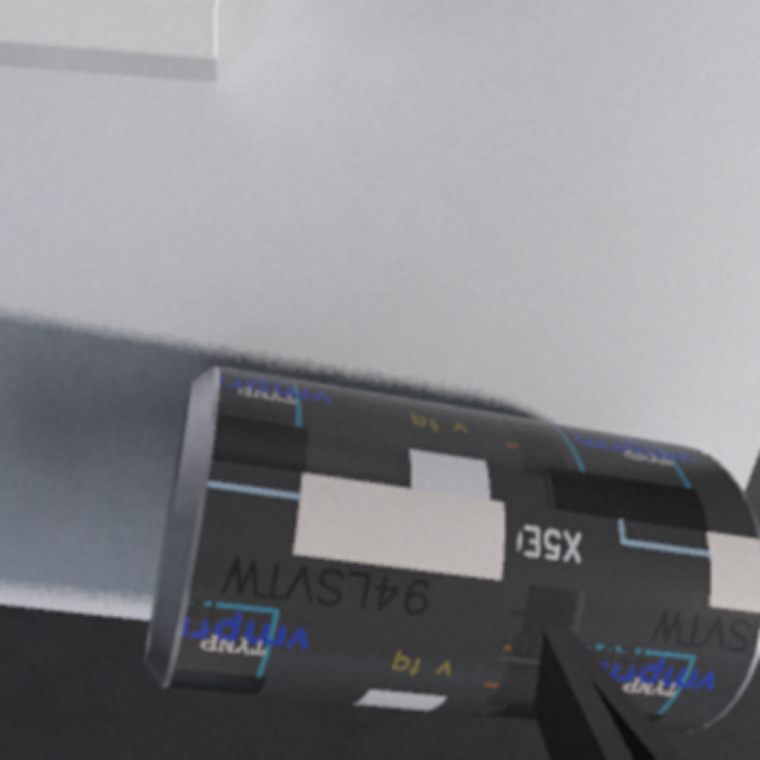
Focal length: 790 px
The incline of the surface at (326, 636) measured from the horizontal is 6°.
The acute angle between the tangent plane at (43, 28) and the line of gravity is 90°.
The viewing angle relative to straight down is 20°.
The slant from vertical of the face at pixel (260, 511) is 60°.
